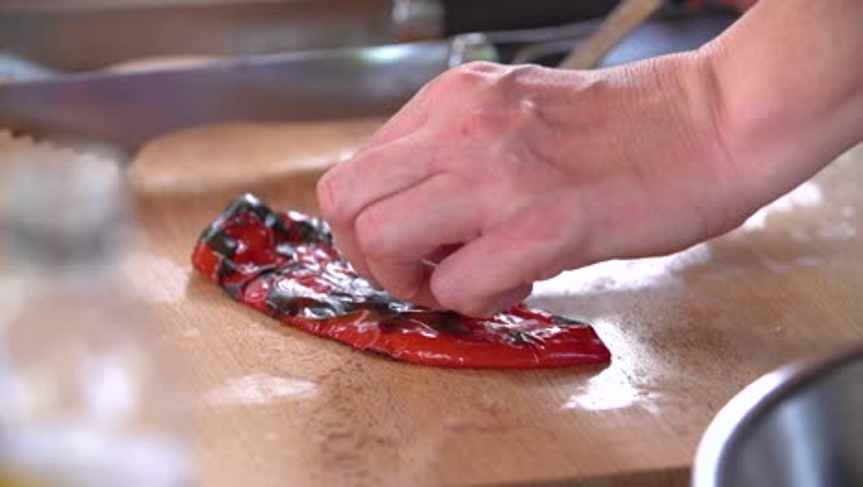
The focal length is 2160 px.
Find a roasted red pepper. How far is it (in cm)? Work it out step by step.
Position in the image: (362, 310)
Endpoints: (200, 244), (609, 358)
Size in the image = sqrt((609 - 200)^2 + (358 - 244)^2) = 425 px
Physical size: about 14.0 cm
Distance = focal length * physical size / size in the image = 2160 * 14.0 / 425 = 71.2 cm
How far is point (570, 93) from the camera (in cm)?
69.2
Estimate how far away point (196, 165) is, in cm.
90.7
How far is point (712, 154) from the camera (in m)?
0.670
